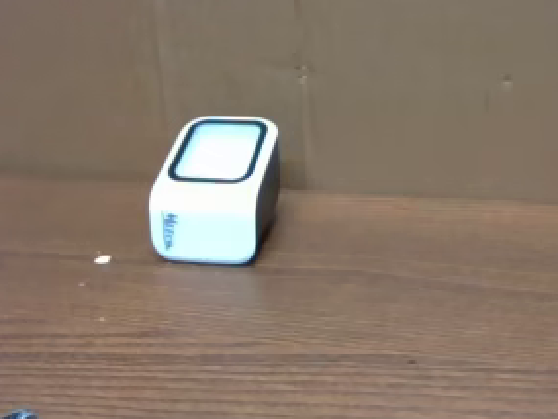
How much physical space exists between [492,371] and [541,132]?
28.3cm

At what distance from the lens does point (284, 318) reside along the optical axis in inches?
17.82

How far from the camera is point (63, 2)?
0.665 metres

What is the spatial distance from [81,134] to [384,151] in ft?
1.095

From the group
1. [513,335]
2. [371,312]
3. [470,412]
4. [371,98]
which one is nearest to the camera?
[470,412]

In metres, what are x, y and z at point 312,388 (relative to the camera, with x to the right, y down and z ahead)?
(0.021, 0.108, 0.382)

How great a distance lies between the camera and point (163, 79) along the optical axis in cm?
66.6

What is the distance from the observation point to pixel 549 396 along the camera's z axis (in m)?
0.356

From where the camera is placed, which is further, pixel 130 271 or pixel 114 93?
pixel 114 93

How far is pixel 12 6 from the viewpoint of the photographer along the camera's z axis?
682 millimetres

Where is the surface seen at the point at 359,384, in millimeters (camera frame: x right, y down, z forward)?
(50, 107, 382)

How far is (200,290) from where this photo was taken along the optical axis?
495 millimetres

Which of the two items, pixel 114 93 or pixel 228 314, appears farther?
pixel 114 93

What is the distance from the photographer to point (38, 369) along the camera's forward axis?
0.422 metres

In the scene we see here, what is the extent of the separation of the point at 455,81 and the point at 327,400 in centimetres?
34.0

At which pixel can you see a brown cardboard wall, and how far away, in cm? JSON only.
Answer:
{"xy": [513, 24], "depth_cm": 54.5}

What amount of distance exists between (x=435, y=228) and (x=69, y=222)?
34.4 cm

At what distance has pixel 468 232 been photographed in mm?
552
